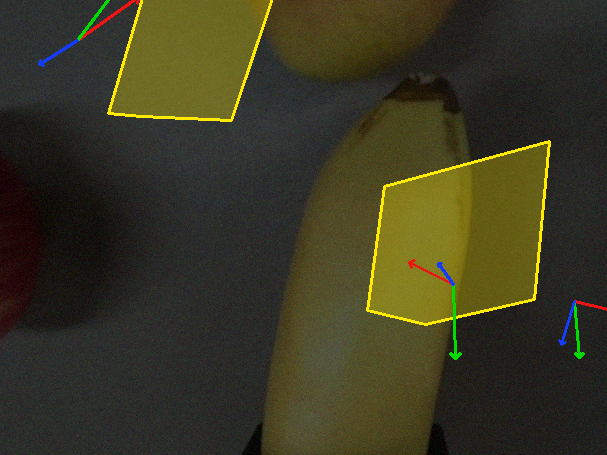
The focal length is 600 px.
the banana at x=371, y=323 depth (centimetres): 11
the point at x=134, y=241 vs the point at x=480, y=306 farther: point at x=134, y=241
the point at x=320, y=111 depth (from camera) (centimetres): 17
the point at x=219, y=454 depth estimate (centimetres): 20
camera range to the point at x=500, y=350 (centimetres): 17
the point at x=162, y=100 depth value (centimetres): 18
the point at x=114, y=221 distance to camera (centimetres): 19
